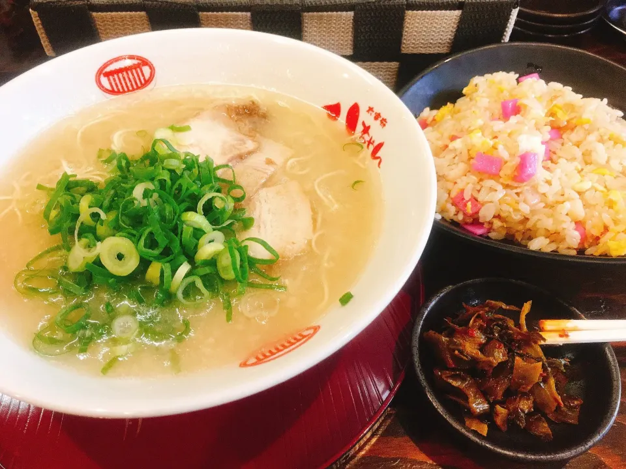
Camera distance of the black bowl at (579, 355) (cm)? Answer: About 26.6 centimeters from the camera.
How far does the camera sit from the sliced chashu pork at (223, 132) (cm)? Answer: Looks like 31.1 centimeters.
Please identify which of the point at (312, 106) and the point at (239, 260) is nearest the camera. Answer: the point at (239, 260)
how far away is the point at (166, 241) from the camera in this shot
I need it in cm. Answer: 23.8 centimeters from the camera.
